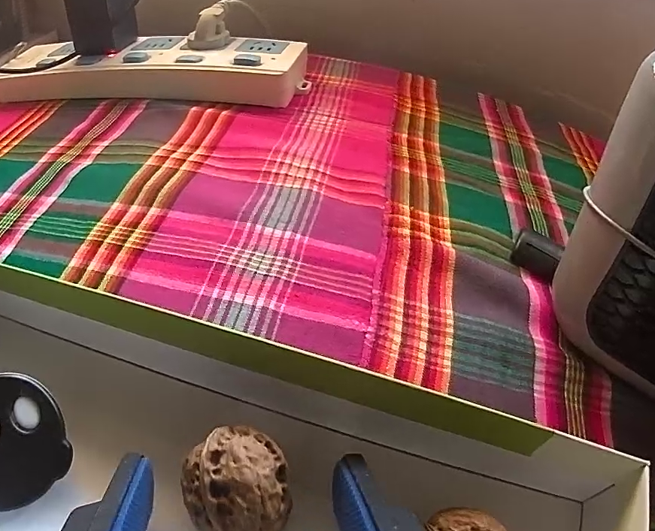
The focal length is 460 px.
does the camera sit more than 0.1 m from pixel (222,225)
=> yes
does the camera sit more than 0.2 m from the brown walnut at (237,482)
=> no
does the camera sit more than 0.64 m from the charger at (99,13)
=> no
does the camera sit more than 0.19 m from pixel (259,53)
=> yes
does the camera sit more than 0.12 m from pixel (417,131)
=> yes
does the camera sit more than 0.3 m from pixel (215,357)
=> no
